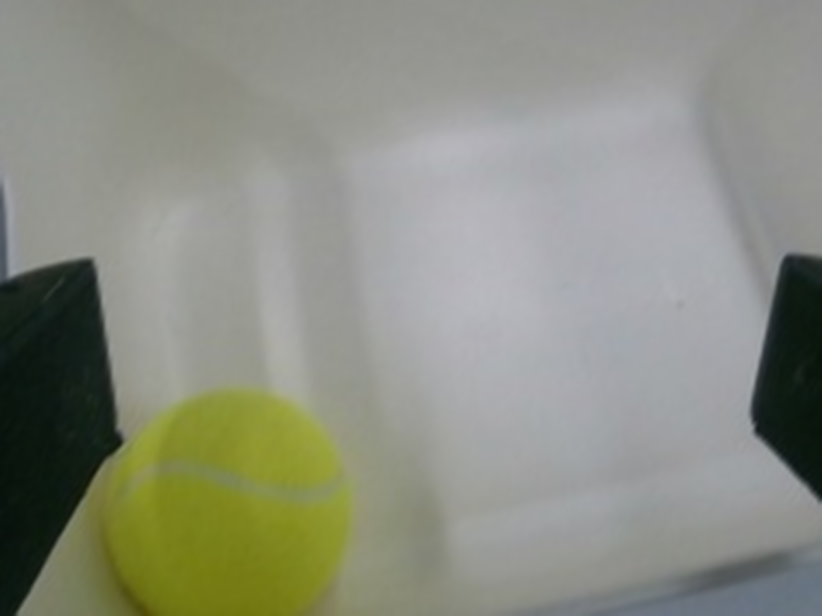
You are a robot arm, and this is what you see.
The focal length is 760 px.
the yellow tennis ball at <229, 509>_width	6.8 centimeters.
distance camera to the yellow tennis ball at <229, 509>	20.5 centimeters.
